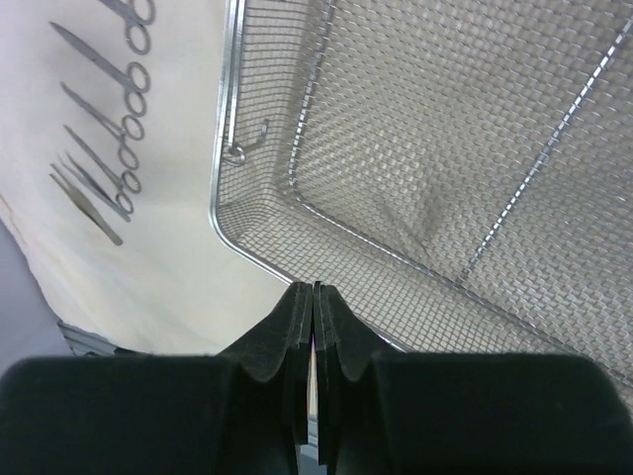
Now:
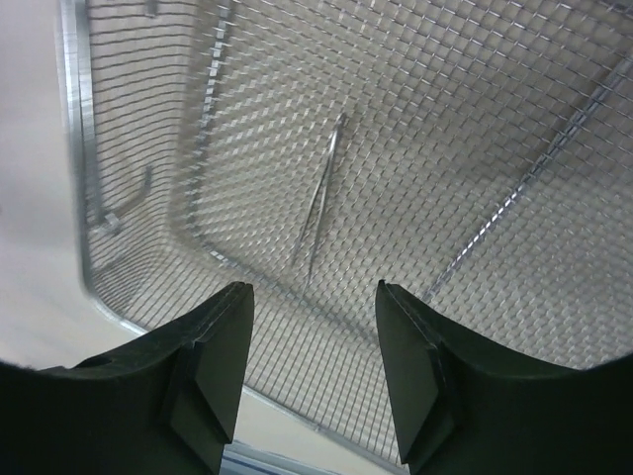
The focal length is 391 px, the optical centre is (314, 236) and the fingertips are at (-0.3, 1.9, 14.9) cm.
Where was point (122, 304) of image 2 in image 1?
[235, 237]
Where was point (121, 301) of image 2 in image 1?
[234, 235]
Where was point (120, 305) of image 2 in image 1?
[233, 237]
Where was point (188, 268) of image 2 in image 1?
[285, 220]
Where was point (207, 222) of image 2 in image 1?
[303, 177]
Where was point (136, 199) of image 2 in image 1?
[256, 145]
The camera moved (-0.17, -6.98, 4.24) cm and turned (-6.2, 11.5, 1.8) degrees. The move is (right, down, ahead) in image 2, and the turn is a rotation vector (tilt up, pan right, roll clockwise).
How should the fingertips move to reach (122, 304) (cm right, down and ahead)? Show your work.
In image 1: (235, 237)
Lens distortion: small
Corrected for the turn = (235, 237) rotated by (6.2, -11.5, -1.8) degrees = (147, 197)
Parallax in y = 197 − 304 = -107 px
Pixels from centre = 197 − 236 = -39 px
Depth = (focal length × move down − pixels from centre × move ahead) ÷ parallax = (391 × (-6.98) − (-39) × 4.24) ÷ (-107) = (-2729.18 − (-165.36)) ÷ (-107) = -2563.82 ÷ (-107) = 24.0 cm
Right of the camera ≈ -11.9 cm
Down from the camera ≈ 4.2 cm
From the fingertips = (right, down, depth) − fingertips = (-11.9, 4.2, 24.0) − (-0.3, 1.9, 14.9) = (-11.6, 2.3, 9.1) cm
Is that point where the fingertips would close? no
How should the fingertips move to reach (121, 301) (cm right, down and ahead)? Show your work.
In image 1: (234, 235)
Lens distortion: small
Corrected for the turn = (234, 235) rotated by (6.2, -11.5, -1.8) degrees = (146, 195)
Parallax in y = 195 − 301 = -106 px
Pixels from centre = 195 − 236 = -41 px
Depth = (focal length × move down − pixels from centre × move ahead) ÷ parallax = (391 × (-6.98) − (-41) × 4.24) ÷ (-106) = (-2729.18 − (-173.84)) ÷ (-106) = -2555.34 ÷ (-106) = 24.1 cm
Right of the camera ≈ -12.1 cm
Down from the camera ≈ 4.1 cm
From the fingertips = (right, down, depth) − fingertips = (-12.1, 4.1, 24.1) − (-0.3, 1.9, 14.9) = (-11.8, 2.2, 9.2) cm
Is that point where the fingertips would close? no
